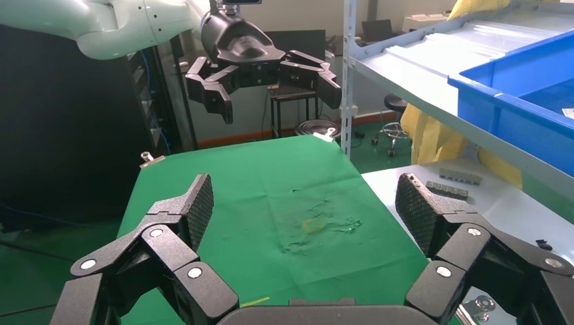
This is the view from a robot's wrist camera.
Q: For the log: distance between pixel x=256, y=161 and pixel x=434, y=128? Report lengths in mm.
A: 628 mm
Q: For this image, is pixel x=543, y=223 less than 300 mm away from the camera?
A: no
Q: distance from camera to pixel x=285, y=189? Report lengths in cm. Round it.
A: 77 cm
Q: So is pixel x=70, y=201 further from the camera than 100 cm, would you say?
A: yes
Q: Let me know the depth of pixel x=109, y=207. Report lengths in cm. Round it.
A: 202 cm
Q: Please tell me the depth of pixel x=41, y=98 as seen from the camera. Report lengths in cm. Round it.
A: 160 cm
